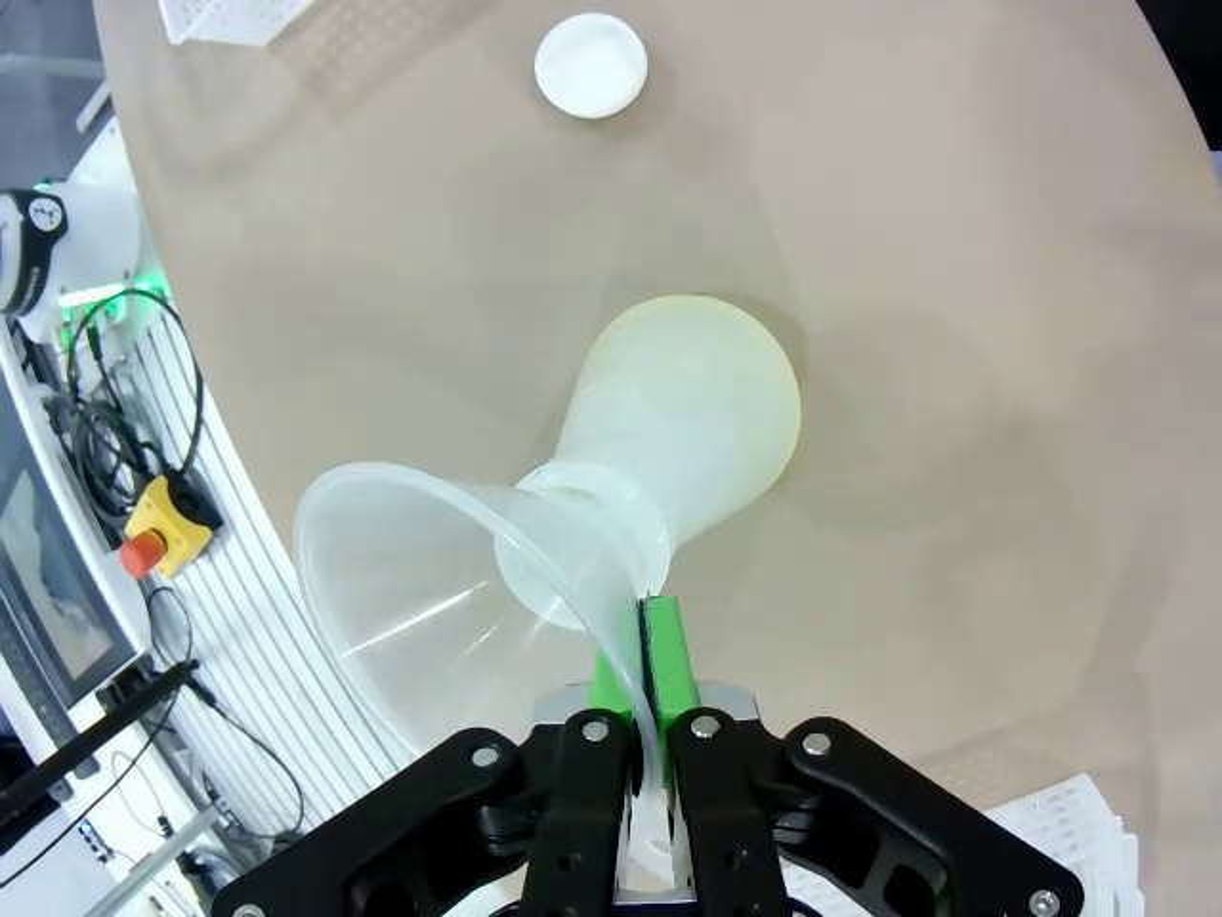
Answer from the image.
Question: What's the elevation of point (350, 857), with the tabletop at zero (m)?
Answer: about 0.279 m

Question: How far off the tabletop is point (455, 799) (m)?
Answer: about 0.264 m

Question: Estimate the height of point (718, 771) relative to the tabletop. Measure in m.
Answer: about 0.250 m

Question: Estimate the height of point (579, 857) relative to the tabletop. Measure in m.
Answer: about 0.269 m

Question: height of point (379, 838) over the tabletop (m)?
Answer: about 0.274 m

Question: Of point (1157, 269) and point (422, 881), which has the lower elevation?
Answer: point (1157, 269)

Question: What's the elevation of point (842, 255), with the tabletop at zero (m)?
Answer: about 0.000 m

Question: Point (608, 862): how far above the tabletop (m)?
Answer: about 0.269 m

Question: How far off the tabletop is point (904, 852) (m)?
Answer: about 0.259 m

